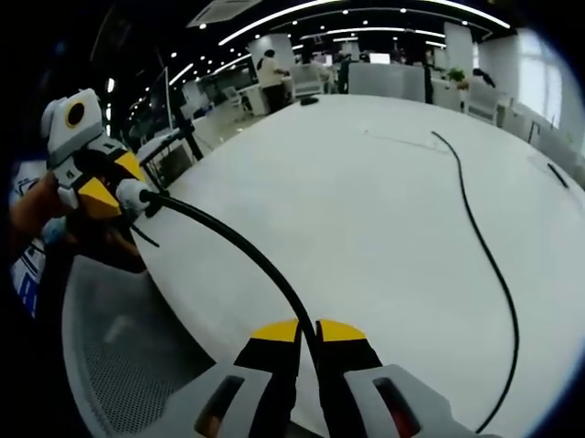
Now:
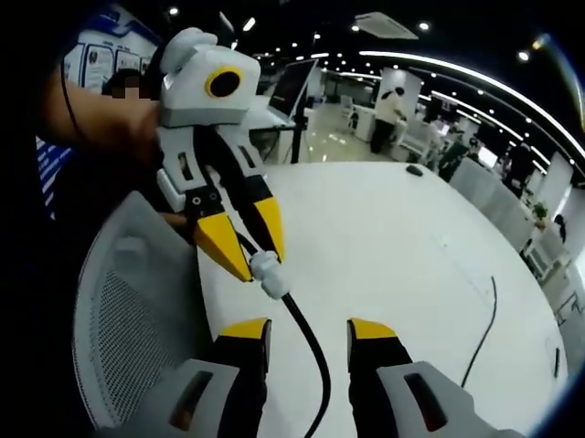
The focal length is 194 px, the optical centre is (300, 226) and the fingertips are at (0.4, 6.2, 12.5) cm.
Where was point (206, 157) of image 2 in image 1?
[84, 166]
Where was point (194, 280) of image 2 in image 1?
[160, 300]
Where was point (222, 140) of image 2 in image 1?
[92, 150]
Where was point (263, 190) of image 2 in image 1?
[122, 153]
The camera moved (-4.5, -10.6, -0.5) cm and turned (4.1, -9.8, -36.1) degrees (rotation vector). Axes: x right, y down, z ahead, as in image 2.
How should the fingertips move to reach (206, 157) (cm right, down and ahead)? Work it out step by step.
In image 1: (84, 166)
Lens distortion: too large to triangulate
Depth ≈ 14.8 cm
Right of the camera ≈ -8.3 cm
Down from the camera ≈ -6.1 cm
Offset = (right, down, depth) - fingertips = (-8.3, -6.1, 14.8) - (0.4, 6.2, 12.5) = (-8.7, -12.3, 2.3) cm
Between the fingers? no
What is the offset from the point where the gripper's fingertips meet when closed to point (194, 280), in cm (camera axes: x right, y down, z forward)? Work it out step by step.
In image 1: (160, 300)
Lens distortion: too large to triangulate
Depth ≈ 30.1 cm
Right of the camera ≈ -19.2 cm
Down from the camera ≈ 9.7 cm
Offset = (right, down, depth) - fingertips = (-19.2, 9.7, 30.1) - (0.4, 6.2, 12.5) = (-19.6, 3.5, 17.6) cm
Between the fingers? no
